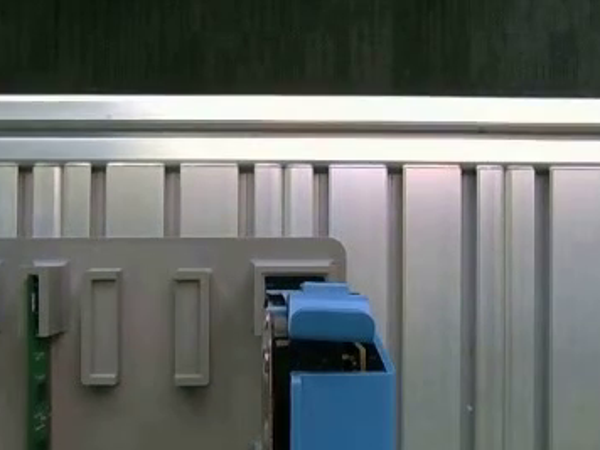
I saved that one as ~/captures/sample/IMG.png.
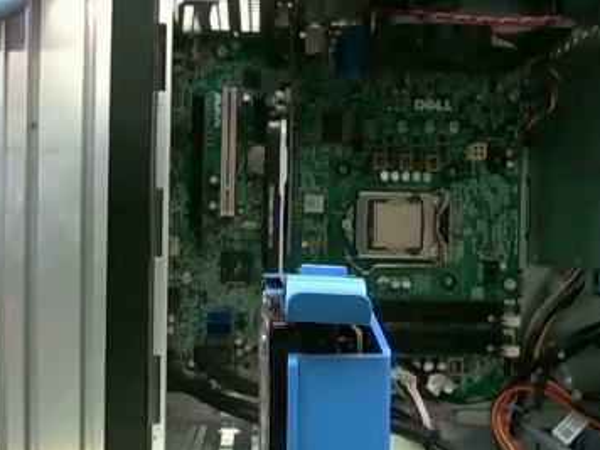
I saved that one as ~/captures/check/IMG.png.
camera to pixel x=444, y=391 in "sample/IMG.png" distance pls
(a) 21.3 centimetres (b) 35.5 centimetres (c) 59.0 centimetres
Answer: b
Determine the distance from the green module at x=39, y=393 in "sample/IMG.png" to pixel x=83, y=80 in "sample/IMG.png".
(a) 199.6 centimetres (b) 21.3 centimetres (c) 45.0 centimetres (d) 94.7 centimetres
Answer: d
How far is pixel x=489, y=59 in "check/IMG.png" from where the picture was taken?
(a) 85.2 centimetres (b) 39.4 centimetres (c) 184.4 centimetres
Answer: b
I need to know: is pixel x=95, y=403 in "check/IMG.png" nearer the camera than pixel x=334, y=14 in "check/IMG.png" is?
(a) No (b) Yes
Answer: a
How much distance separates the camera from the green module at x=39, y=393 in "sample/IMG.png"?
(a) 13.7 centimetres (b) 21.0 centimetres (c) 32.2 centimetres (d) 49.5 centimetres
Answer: c
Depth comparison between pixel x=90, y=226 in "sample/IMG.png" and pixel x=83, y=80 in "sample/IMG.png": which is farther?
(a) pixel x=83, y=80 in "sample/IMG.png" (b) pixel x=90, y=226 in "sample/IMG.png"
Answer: a
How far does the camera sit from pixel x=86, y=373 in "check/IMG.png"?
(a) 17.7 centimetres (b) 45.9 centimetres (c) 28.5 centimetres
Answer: b
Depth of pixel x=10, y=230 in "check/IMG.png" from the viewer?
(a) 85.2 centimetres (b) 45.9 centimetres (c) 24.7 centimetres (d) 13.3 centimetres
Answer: b
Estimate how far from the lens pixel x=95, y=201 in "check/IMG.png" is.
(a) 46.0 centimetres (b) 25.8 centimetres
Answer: a
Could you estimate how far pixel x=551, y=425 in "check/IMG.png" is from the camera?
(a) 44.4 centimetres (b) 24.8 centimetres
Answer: a
